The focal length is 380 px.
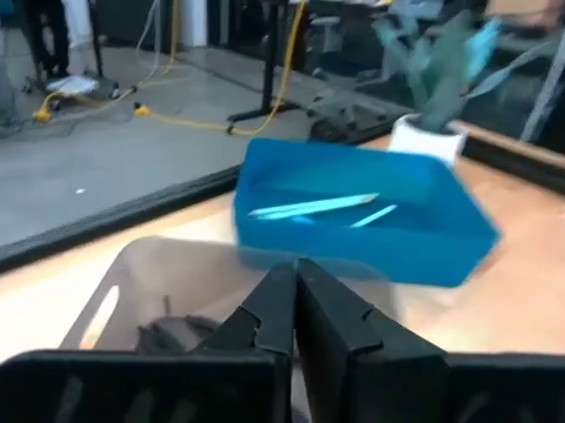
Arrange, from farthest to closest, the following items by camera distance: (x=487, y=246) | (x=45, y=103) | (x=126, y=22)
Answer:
1. (x=126, y=22)
2. (x=45, y=103)
3. (x=487, y=246)

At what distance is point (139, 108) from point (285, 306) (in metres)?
3.15

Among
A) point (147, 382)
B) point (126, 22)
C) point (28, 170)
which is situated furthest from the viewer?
point (126, 22)

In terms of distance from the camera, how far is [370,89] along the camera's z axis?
10.249ft

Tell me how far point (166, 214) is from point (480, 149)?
1.796ft

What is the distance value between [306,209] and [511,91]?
2.513 ft

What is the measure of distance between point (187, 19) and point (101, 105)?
1721mm

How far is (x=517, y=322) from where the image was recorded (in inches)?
14.45

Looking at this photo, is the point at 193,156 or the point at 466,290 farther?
the point at 193,156

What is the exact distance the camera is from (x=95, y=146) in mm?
2413

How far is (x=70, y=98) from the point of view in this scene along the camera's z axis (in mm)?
2761

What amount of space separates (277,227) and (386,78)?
2.92 m

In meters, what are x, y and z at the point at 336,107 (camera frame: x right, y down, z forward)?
(0.443, -0.876, 3.261)

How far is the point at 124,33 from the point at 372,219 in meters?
3.80

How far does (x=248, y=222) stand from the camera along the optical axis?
0.35 m

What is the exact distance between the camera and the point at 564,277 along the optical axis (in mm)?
432

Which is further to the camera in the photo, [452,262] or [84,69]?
[84,69]

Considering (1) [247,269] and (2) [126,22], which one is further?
(2) [126,22]

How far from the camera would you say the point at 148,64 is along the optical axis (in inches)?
150.44

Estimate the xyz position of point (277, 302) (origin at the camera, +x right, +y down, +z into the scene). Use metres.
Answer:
(-0.001, 0.019, 0.079)

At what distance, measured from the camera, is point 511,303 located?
0.39 meters

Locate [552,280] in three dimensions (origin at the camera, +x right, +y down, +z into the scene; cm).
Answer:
(28.8, 7.4, 42.6)

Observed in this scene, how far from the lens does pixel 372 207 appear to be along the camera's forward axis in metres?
0.51
